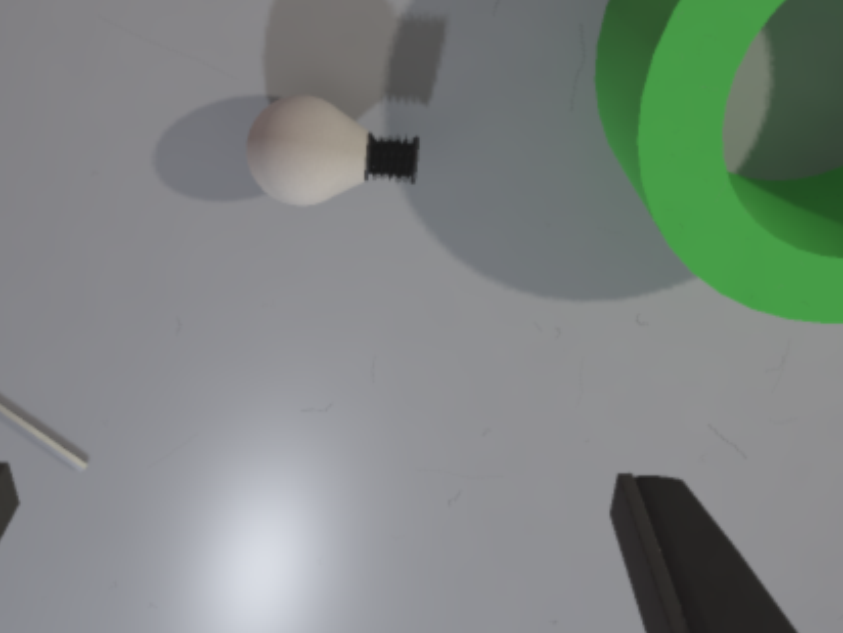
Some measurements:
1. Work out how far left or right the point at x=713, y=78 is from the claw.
3.2 inches to the right, roughly.
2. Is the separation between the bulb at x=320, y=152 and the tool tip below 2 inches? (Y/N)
N
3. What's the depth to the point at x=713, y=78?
The camera is 7.0 inches from the point at x=713, y=78.
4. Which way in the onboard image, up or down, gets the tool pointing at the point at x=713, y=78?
Up in the wrist-cam view.
